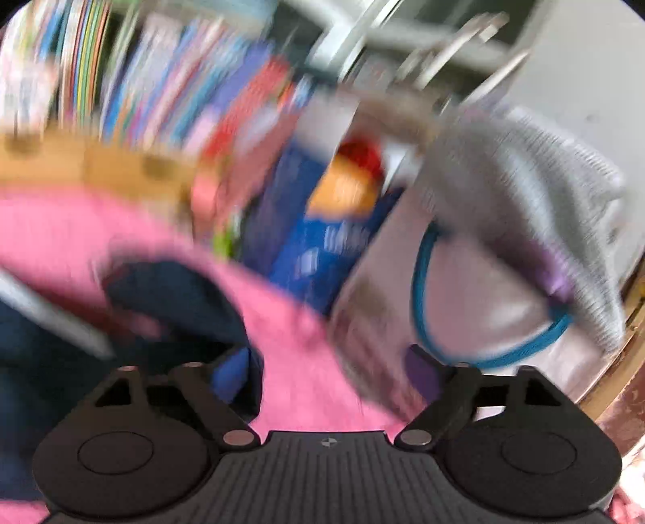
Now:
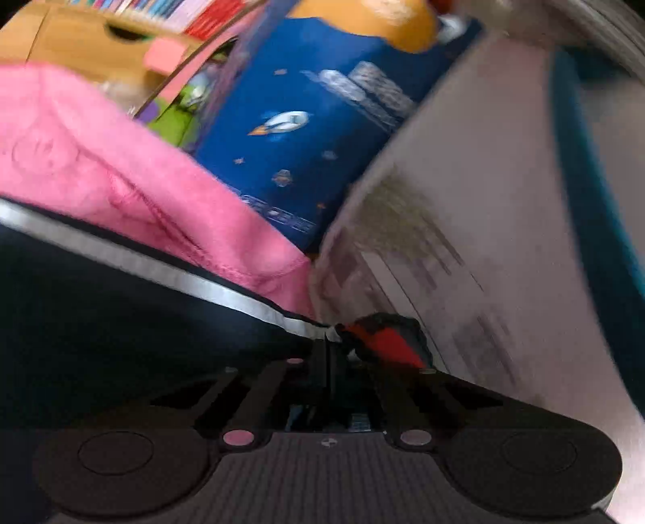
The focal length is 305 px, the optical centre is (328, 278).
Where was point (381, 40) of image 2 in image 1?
[349, 211]
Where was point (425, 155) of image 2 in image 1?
[376, 269]
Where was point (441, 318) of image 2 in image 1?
[391, 340]
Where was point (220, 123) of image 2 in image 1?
[276, 264]
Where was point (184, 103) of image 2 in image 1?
[229, 233]
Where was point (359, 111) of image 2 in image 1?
[342, 248]
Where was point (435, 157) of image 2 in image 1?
[380, 271]
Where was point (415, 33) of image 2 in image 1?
[365, 202]
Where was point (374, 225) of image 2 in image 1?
[357, 302]
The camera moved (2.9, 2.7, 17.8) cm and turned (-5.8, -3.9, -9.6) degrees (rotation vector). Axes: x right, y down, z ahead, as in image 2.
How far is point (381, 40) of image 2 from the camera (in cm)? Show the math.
Same point in image 1: (349, 211)
Lens distortion: too large to triangulate
Estimated depth ≈ 11.4 cm
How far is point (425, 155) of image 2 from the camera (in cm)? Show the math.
Same point in image 1: (376, 269)
Lens distortion: too large to triangulate
Estimated depth ≈ 12.8 cm
